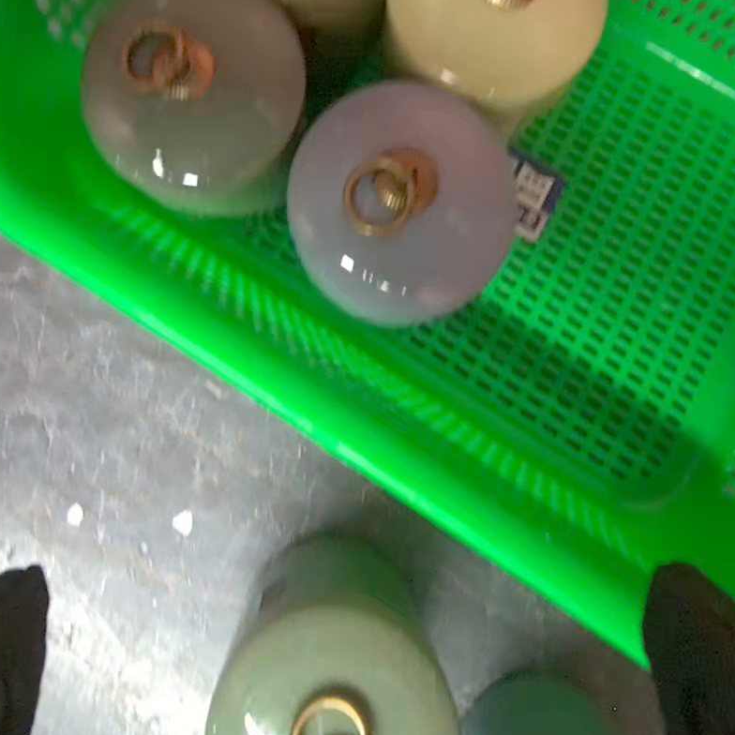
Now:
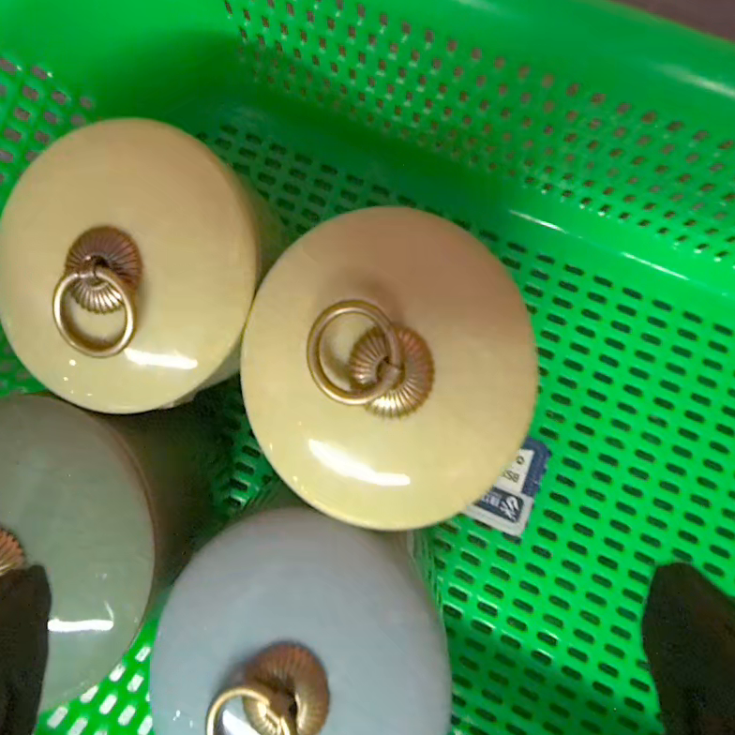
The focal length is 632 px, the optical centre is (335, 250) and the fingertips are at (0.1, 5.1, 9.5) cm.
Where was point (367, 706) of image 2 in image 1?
[463, 195]
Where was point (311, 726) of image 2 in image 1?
[421, 202]
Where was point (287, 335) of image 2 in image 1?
out of view
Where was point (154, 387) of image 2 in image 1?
out of view
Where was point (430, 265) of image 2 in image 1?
out of view
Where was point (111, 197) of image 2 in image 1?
out of view
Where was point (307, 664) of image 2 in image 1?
[423, 163]
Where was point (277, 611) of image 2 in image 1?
[405, 129]
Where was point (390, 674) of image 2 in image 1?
[476, 192]
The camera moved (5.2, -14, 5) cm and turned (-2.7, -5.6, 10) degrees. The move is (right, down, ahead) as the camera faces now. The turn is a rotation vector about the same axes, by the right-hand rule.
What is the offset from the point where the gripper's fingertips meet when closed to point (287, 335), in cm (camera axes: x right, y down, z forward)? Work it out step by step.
In image 1: out of view, so can't triangulate
Estimated depth ≈ 17.3 cm
Right of the camera = (x - centre x) * depth / focal length = (287 - 335) * 17.3 / 632 = -1.3 cm
Down from the camera = (y - centre y) * depth / focal length = (335 - 250) * 17.3 / 632 = 2.3 cm
From the fingertips = (right, down, depth) - fingertips = (-1.3, 2.3, 17.3) - (0.1, 5.1, 9.5) = (-1.4, -2.8, 7.8) cm
Is that point where the fingertips would close? no
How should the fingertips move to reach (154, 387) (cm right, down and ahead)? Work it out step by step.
In image 1: out of view, so can't triangulate
Estimated depth ≈ 17.9 cm
Right of the camera ≈ -5.1 cm
Down from the camera ≈ 3.6 cm
From the fingertips = (right, down, depth) - fingertips = (-5.1, 3.6, 17.9) - (0.1, 5.1, 9.5) = (-5.2, -1.5, 8.4) cm
Is that point where the fingertips would close? no
